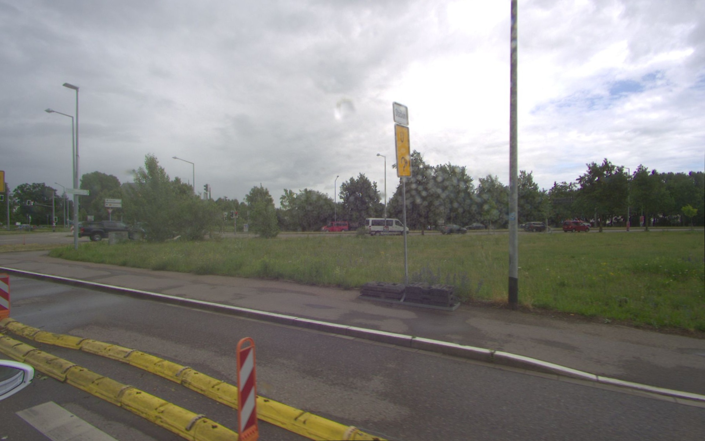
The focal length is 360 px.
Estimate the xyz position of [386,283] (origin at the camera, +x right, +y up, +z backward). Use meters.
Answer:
(0.75, -1.20, -8.08)

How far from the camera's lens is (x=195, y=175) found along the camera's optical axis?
50.6 m

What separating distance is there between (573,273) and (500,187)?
73.7 meters

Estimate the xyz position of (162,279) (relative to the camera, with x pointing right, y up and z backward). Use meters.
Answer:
(-5.09, -1.34, -9.62)

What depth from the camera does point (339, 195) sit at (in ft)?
231

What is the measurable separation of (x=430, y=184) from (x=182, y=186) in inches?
1993

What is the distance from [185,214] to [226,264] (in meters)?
16.5

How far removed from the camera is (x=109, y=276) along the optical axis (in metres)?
10.4

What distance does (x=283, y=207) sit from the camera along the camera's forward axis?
234 feet

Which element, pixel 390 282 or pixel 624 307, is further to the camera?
pixel 390 282

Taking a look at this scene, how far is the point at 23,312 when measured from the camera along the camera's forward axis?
6.49 meters

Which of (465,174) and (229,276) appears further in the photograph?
(465,174)

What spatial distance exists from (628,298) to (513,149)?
3.33m

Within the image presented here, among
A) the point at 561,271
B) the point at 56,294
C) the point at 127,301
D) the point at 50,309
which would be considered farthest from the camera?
the point at 561,271

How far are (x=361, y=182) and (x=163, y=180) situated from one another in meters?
45.0

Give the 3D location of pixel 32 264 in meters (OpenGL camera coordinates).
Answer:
(-11.84, -1.32, -13.30)

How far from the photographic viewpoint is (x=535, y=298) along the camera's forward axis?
6454 millimetres

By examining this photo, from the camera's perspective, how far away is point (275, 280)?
918 centimetres

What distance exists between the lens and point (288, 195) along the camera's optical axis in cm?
6957

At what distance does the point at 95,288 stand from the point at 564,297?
10.7m

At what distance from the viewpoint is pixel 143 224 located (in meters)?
24.3

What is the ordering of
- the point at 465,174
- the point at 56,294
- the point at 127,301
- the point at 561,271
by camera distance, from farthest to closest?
the point at 465,174 → the point at 561,271 → the point at 56,294 → the point at 127,301

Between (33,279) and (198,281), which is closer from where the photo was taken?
(198,281)
